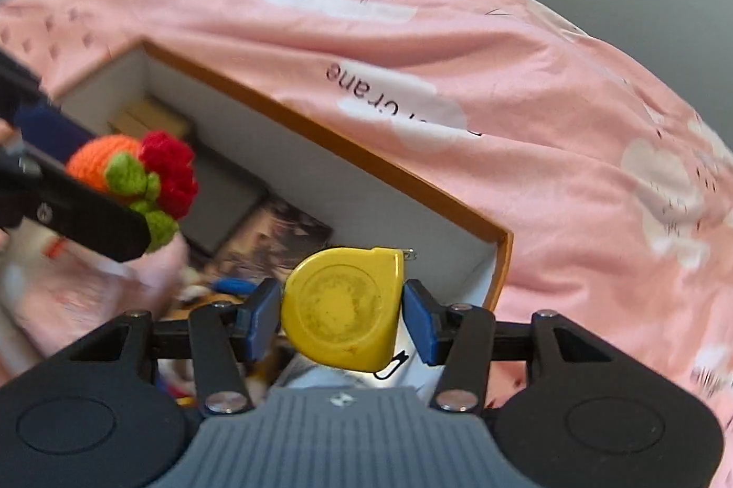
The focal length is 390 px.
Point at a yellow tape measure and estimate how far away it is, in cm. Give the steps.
Position in the image: (342, 299)
Edges: (332, 366), (349, 247)
Size in pixels = √((349 - 332)² + (366 - 247)²) = 120 px
Actual size ≈ 4.4 cm
Distance = focal length · actual size / size in pixels = 390 · 4.4 / 120 = 14.3 cm
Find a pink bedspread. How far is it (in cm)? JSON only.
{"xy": [636, 218], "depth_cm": 32.6}
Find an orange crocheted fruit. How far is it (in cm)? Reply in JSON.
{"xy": [88, 164], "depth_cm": 11.3}
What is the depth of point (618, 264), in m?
0.301
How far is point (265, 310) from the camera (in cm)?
10.9
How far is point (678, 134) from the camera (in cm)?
55.9
